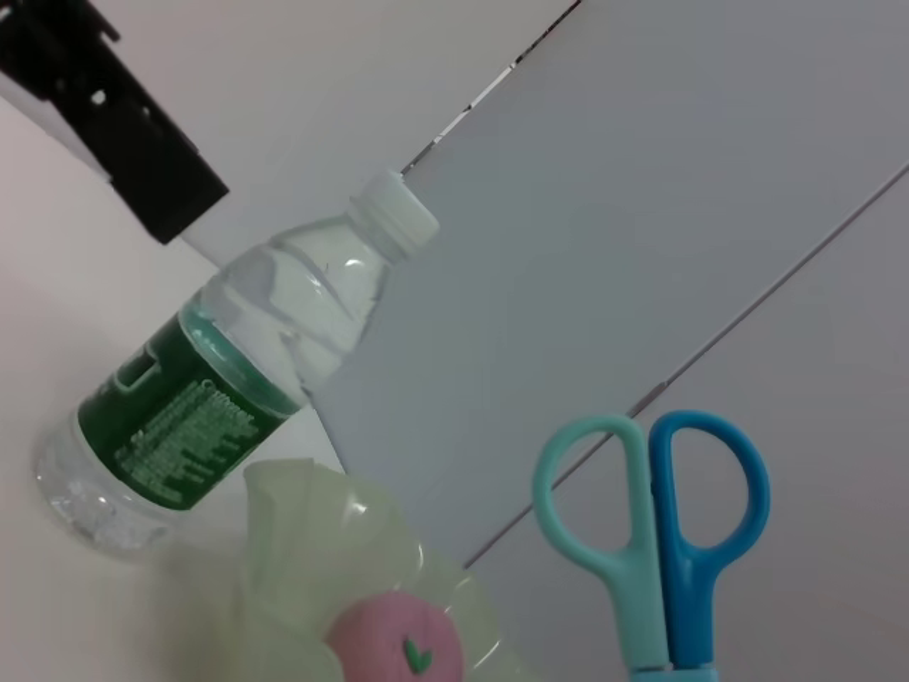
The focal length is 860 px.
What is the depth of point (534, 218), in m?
0.667
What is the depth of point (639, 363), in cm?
53.6
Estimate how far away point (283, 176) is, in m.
0.773
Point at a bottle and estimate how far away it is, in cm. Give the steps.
Location: (245, 354)
Edge pixels: (65, 521), (413, 197)
Span in the image = sqrt((413 - 65)^2 + (521 - 197)^2) = 475 px
Physical span ≈ 17.4 cm
Depth = focal length * physical span / span in the image = 860 * 17.4 / 475 = 31.5 cm
